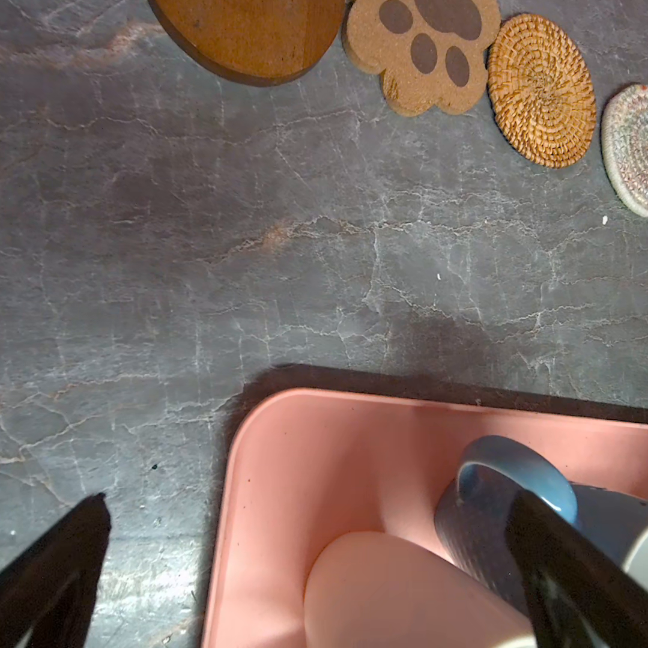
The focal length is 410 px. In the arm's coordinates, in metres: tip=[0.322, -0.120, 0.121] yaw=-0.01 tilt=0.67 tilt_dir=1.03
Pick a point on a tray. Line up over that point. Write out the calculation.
Tray: pixel (329, 457)
Spot straight below the gripper: (217, 420)
Error right in the picture ≈ 0.059 m
Error up in the picture ≈ -0.023 m
Picture right, in the arm's axes = (cos(yaw), sin(yaw)) = (cos(-0.01), sin(-0.01)) = (1.000, -0.010)
Picture up, in the arm's axes = (-sin(yaw), cos(yaw)) = (0.010, 1.000)
Move = error right × picture right + error up × picture up = 0.059 × (1.000, -0.010) + (-0.023) × (0.010, 1.000) = (0.059, -0.024) m
Goal = tip + move = (0.322, -0.120) + (0.059, -0.024) = (0.381, -0.144) m
Length of the move = √(0.059² + (-0.024)²) = 0.064 m
Lined up before the move (within 0.02 m)? 0.064 ≥ 0.02, so no
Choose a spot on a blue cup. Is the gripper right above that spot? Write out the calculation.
Blue cup: pixel (472, 538)
Spot straight below the gripper: (217, 420)
Error right in the picture ≈ 0.122 m
Error up in the picture ≈ -0.058 m
Picture right, in the arm's axes = (cos(yaw), sin(yaw)) = (cos(-0.01), sin(-0.01)) = (1.000, -0.010)
Picture up, in the arm's axes = (-sin(yaw), cos(yaw)) = (0.010, 1.000)
Move = error right × picture right + error up × picture up = 0.122 × (1.000, -0.010) + (-0.058) × (0.010, 1.000) = (0.121, -0.059) m
Goal = tip + move = (0.322, -0.120) + (0.121, -0.059) = (0.443, -0.179) m
Length of the move = √(0.121² + (-0.059)²) = 0.135 m
Lined up (within 0.02 m)? 0.135 ≥ 0.02, so no
